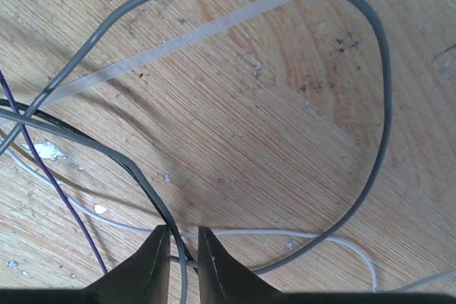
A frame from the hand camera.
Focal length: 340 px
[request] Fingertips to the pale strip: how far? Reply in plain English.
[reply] About 76 millimetres from the pale strip.
